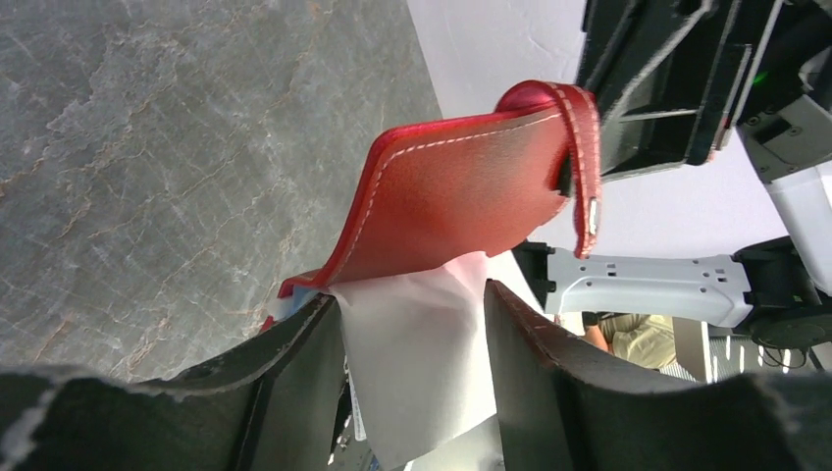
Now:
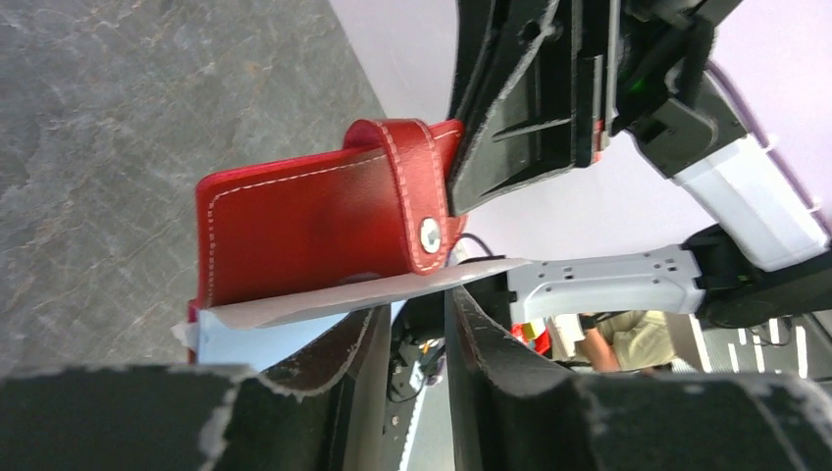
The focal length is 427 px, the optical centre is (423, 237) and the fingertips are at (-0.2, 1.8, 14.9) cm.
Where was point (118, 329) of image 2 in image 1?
[168, 270]
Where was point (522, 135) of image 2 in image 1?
[643, 120]
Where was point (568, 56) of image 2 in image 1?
[716, 39]
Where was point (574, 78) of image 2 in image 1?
[715, 65]
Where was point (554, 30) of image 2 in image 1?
[712, 7]
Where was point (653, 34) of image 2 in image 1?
[792, 19]
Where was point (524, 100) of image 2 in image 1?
[652, 82]
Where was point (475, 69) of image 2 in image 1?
[612, 37]
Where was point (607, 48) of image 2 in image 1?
[761, 37]
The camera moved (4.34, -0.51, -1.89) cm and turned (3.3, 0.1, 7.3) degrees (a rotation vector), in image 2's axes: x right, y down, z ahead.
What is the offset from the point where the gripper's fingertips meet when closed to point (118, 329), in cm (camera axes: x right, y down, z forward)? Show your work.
Same point in image 1: (168, 270)
Lens distortion: small
Without the rotation = (168, 270) rotated by (-3.3, -0.1, -7.3) degrees = (173, 327)
Disparity in x = 173 - 118 = 55 px
Pixels from centre = 173 - 423 = -250 px
Depth = (focal length * move right - pixels from centre * move ahead) / disparity = (427 * 4.34 - (-250) * (-1.89)) / 55 = (1853.18 - 472.5) / 55 = 1380.68 / 55 = 25.1 cm
Right of the camera ≈ -18.2 cm
Down from the camera ≈ 5.5 cm
From the fingertips = (right, down, depth) - fingertips = (-18.2, 5.5, 25.1) - (-0.2, 1.8, 14.9) = (-18.0, 3.7, 10.2) cm
Is that point where the fingertips would close? no
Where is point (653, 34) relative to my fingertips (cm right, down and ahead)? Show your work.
Same point in image 1: (792, 19)
Lens distortion: small
Without the rotation = (792, 19) rotated by (-3.3, -0.1, -7.3) degrees = (752, 6)
Disparity in x = 752 - 653 = 99 px
Pixels from centre = 752 - 423 = 329 px
Depth = (focal length * move right - pixels from centre * move ahead) / disparity = (427 * 4.34 - 329 * (-1.89)) / 99 = (1853.18 - (-621.81)) / 99 = 2474.99 / 99 = 25.0 cm
Right of the camera ≈ 13.7 cm
Down from the camera ≈ -12.0 cm
From the fingertips = (right, down, depth) - fingertips = (13.7, -12.0, 25.0) - (-0.2, 1.8, 14.9) = (13.9, -13.8, 10.1) cm
Is that point where the fingertips would close? no
